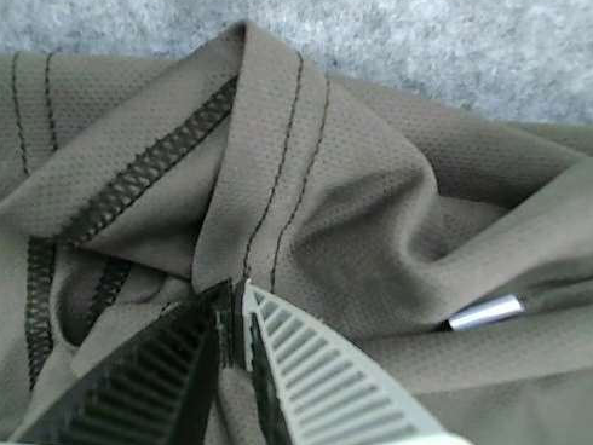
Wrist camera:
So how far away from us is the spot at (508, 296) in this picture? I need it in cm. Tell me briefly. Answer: 13.9 cm, roughly.
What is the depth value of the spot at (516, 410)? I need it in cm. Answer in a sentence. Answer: I'd estimate 14.8 cm.
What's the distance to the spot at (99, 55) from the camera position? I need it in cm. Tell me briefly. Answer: About 12.1 cm.
